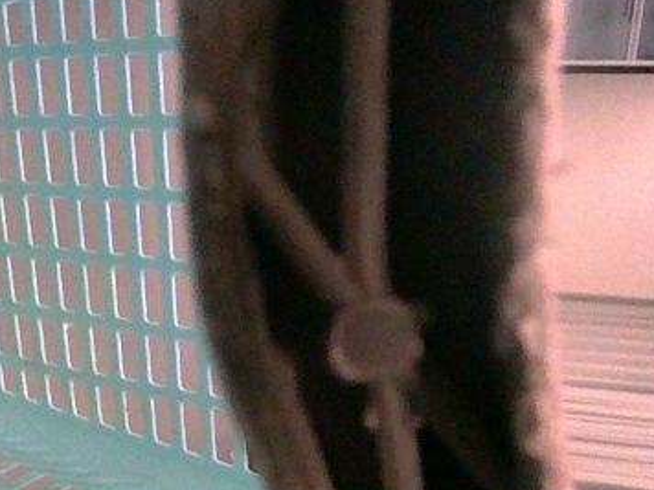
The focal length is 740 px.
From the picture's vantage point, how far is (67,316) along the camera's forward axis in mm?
307

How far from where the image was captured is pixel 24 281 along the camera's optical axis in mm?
313

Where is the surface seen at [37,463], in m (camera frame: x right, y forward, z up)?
(-0.126, 0.305, -0.095)

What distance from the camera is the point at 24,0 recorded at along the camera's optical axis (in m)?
0.275

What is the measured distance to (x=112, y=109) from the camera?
0.894 feet

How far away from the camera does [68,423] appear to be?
0.316 m

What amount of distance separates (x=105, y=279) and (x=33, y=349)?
60 mm

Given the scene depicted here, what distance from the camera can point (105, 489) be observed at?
0.292 m

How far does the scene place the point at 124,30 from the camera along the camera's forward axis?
0.862 feet

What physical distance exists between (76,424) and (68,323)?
0.047 m

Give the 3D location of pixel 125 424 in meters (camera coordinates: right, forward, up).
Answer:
(-0.087, 0.306, -0.077)

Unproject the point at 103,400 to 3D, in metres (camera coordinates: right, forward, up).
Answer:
(-0.097, 0.308, -0.068)

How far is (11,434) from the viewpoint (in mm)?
323

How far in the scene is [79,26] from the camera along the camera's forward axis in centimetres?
27.0
